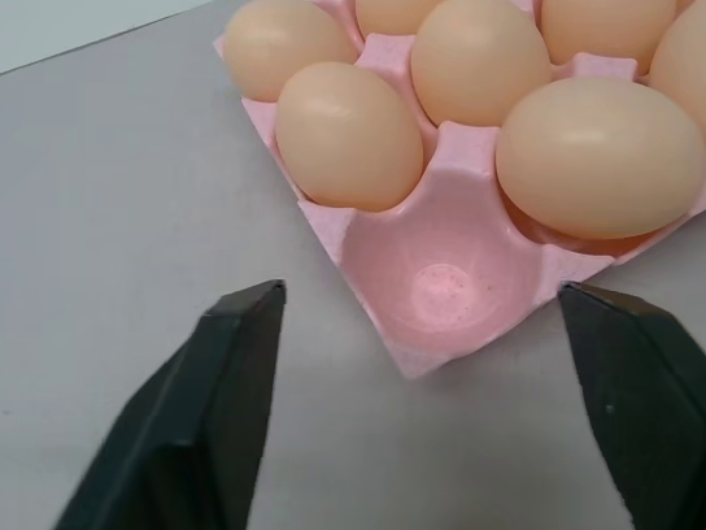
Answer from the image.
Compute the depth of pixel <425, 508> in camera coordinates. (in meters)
It's 0.122 m away.
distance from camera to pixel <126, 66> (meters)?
It's roughly 0.211 m from the lens.
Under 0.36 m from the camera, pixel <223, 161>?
yes
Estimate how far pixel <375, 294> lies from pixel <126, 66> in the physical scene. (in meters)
Somewhere around 0.153 m.
